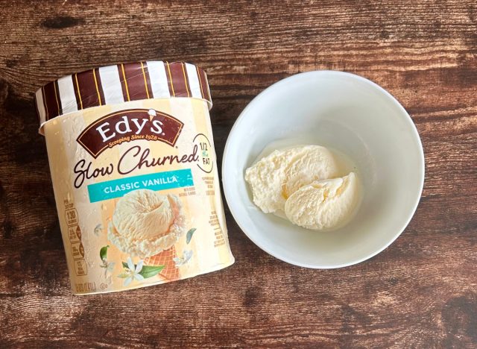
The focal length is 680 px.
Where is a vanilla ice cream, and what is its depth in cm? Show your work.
Pixel: (303, 186)
Opposite edges: (245, 171), (357, 199)
Size in pixels = sqrt((357 - 245)^2 + (199 - 171)^2) = 115 px
Actual size ≈ 9.4 cm
Distance = focal length * actual size / size in pixels = 680 * 9.4 / 115 = 55.6 cm
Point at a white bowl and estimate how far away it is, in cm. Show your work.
Pixel: (340, 130)
Opposite edges: (265, 90), (395, 238)
Size in pixels = sqrt((395 - 265)^2 + (238 - 90)^2) = 197 px
Actual size ≈ 15.9 cm
Distance = focal length * actual size / size in pixels = 680 * 15.9 / 197 = 54.9 cm
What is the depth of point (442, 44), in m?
0.585
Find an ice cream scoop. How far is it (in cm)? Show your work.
Pixel: (288, 174)
Opposite edges: (252, 192), (331, 153)
Size in pixels = sqrt((331 - 252)^2 + (192 - 153)^2) = 88 px
Actual size ≈ 7.2 cm
Distance = focal length * actual size / size in pixels = 680 * 7.2 / 88 = 55.6 cm
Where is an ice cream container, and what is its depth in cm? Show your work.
Pixel: (133, 175)
Opposite edges: (115, 65), (153, 283)
Size in pixels = sqrt((153 - 115)^2 + (283 - 65)^2) = 221 px
Actual size ≈ 15.9 cm
Distance = focal length * actual size / size in pixels = 680 * 15.9 / 221 = 48.9 cm
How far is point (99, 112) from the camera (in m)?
0.484
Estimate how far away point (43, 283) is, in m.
0.585
